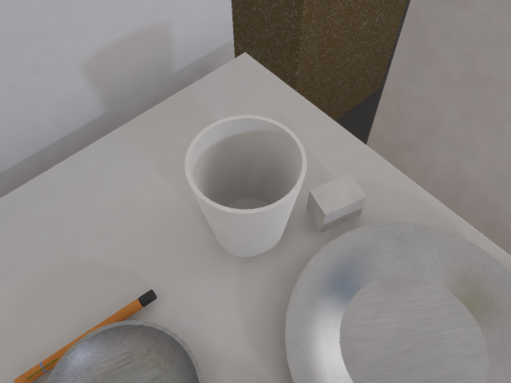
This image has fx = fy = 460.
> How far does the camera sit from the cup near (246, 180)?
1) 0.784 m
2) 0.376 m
2) 0.376 m
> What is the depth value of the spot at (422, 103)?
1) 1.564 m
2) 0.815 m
2) 0.815 m
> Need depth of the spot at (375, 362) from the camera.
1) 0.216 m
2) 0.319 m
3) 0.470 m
2) 0.319 m
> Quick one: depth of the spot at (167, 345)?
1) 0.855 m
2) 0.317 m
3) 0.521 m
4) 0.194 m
2) 0.317 m
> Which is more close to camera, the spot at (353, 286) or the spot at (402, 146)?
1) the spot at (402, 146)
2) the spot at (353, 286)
2) the spot at (353, 286)
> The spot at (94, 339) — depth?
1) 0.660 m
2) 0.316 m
2) 0.316 m
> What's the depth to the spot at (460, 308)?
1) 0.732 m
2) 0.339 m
2) 0.339 m
